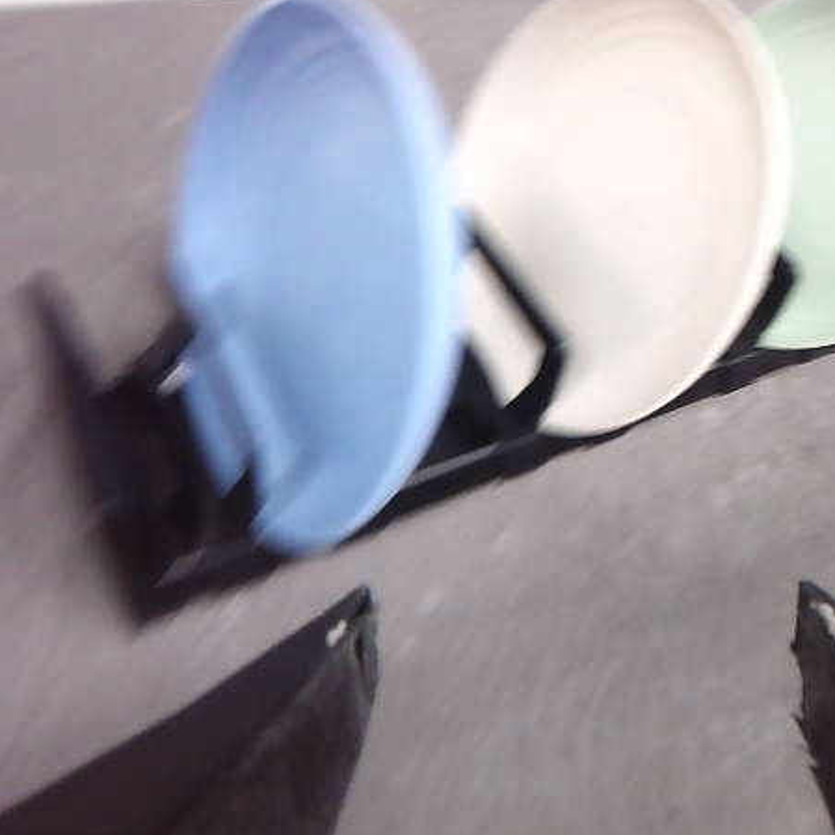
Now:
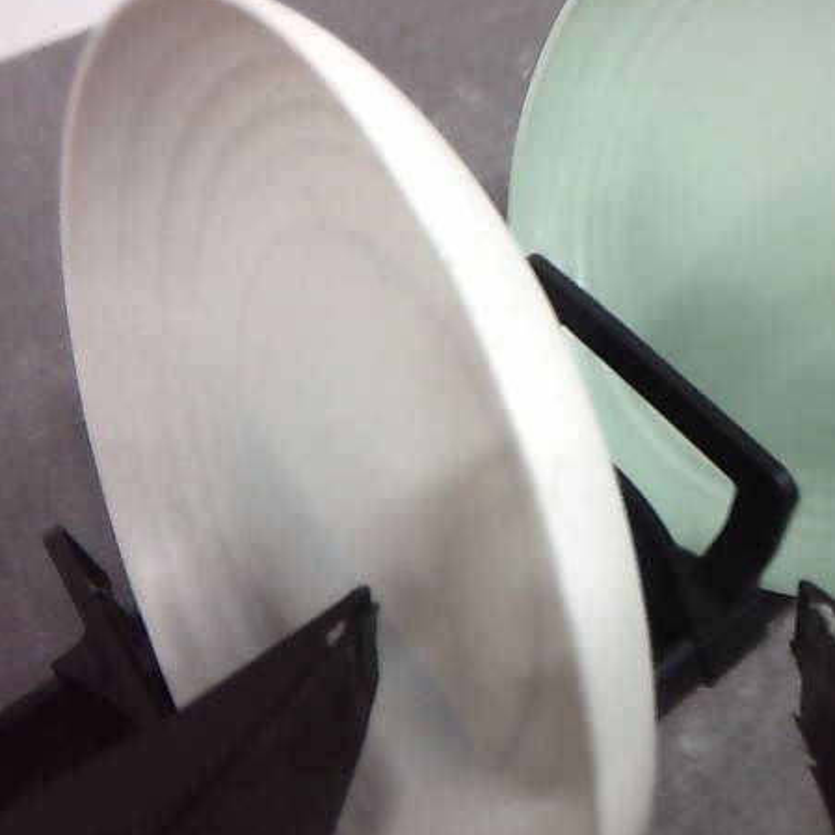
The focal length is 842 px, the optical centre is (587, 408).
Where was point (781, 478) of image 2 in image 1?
[790, 269]
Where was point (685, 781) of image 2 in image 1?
[704, 431]
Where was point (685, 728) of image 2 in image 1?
[706, 411]
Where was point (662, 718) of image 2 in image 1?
[696, 404]
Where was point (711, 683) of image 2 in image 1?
[723, 393]
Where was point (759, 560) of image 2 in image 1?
[767, 319]
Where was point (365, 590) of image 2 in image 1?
on the gripper
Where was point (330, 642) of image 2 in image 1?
on the gripper
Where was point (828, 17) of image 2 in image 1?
out of view
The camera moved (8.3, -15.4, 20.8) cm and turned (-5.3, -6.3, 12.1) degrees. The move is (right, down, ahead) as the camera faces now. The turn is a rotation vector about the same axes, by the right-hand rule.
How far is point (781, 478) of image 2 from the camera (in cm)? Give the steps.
Match in image 1: (790, 269)
Lens distortion: small
Corrected for the turn = (790, 269) rotated by (5.3, 6.3, -12.1) degrees = (852, 130)
Disparity in y = 130 - 478 = -348 px
Pixels from centre = 130 - 408 = -278 px
Depth = (focal length * move down - pixels from centre * move ahead) / disparity = (842 * (-15.4) - (-278) * 20.8) / (-348) = (-12966.8 - (-5782.4)) / (-348) = -7184.4 / (-348) = 20.6 cm
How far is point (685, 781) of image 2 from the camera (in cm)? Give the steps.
Match in image 1: (704, 431)
Lens distortion: small
Corrected for the turn = (704, 431) rotated by (5.3, 6.3, -12.1) degrees = (794, 318)
Disparity in y = 318 - 781 = -463 px
Pixels from centre = 318 - 408 = -90 px
Depth = (focal length * move down - pixels from centre * move ahead) / disparity = (842 * (-15.4) - (-90) * 20.8) / (-463) = (-12966.8 - (-1872)) / (-463) = -11094.8 / (-463) = 24.0 cm
